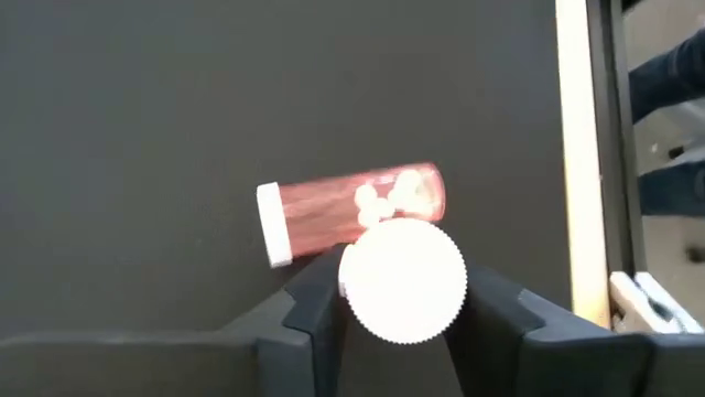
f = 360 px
Operator: Determine the distance from the white cap seen at column 402, row 279 to the point at column 410, row 130. Roughly is fine.
Robot: 0.09 m or so.
Operator: How far is the point at column 29, row 113 to the pink bottle seen at column 353, row 210? Roughly is fine.
Robot: Best guess: 0.12 m.
Operator: Is the distance from the camera to the pink bottle seen at column 353, row 210 greater than the distance to the white cap seen at column 402, row 279?
Robot: Yes.
Operator: how far away is the point at column 296, row 29 from the camera in this shot
Roughly is fine.
Robot: About 0.15 m from the camera.
Operator: what depth is the point at column 629, row 292 at
Roughly is fine.
Robot: I'd estimate 0.15 m.
